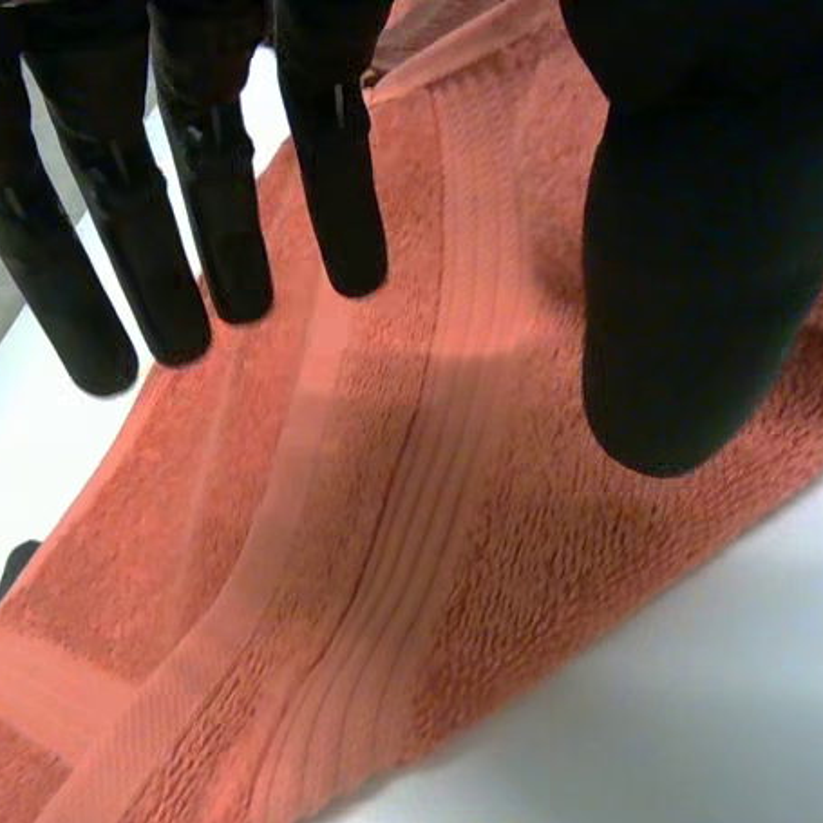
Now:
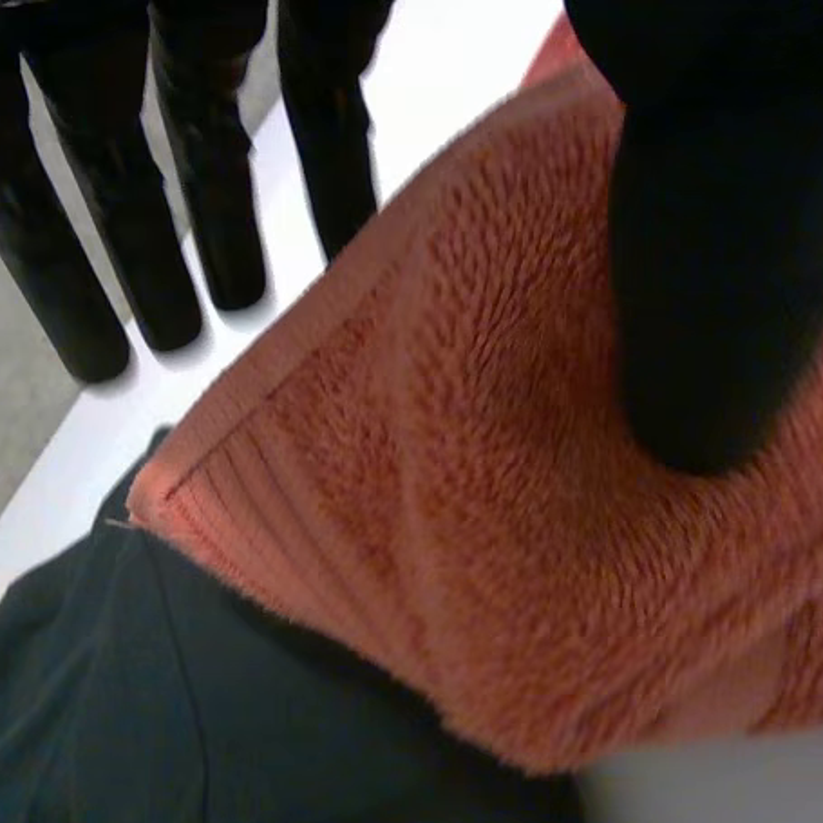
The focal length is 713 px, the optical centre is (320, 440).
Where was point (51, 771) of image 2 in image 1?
out of view
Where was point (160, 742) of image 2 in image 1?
out of view
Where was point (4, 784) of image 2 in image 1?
out of view
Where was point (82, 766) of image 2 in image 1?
out of view
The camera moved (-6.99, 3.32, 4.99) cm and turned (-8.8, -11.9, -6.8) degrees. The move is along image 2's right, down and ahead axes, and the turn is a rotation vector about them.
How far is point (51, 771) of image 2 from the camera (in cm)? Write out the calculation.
Match in image 1: out of view, so can't triangulate
Estimated depth ≈ 24.2 cm
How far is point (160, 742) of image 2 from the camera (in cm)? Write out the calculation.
Match in image 1: out of view, so can't triangulate
Estimated depth ≈ 21.0 cm
